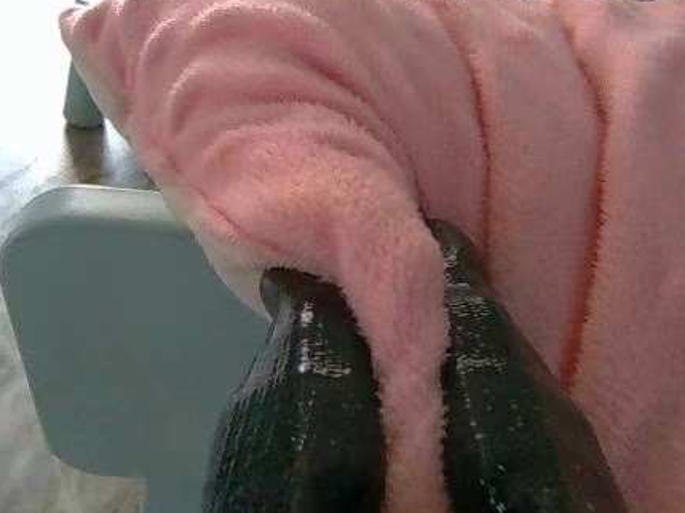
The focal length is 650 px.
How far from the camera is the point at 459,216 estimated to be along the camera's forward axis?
0.103 m

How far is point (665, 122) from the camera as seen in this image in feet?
0.346

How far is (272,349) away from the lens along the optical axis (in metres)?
0.069

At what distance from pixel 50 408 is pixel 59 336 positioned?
54 mm

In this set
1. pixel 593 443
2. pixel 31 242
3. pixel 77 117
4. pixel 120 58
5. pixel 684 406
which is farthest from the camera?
pixel 77 117

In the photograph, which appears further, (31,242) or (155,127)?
(31,242)

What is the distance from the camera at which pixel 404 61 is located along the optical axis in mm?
108

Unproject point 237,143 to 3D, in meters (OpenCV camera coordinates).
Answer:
(-0.015, -0.017, 0.094)

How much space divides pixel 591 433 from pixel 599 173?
0.055 metres

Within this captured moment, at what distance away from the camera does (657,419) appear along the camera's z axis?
0.083 meters

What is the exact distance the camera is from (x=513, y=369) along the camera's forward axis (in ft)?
0.199

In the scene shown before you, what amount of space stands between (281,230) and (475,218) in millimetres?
38

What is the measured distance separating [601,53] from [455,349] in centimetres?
8.4

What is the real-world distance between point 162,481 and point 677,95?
0.356m

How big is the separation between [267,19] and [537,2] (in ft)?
0.222

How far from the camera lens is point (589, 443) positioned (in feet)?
0.198

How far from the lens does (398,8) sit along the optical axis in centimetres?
11.5

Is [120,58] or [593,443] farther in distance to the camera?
[120,58]

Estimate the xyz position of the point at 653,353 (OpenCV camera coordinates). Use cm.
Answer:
(4.2, 1.3, 8.7)

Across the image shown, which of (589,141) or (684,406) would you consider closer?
(684,406)

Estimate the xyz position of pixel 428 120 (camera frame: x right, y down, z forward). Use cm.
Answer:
(1.4, -2.2, 10.5)

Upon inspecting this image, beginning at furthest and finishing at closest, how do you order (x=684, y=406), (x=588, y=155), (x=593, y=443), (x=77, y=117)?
1. (x=77, y=117)
2. (x=588, y=155)
3. (x=684, y=406)
4. (x=593, y=443)

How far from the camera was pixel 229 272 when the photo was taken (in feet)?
0.312
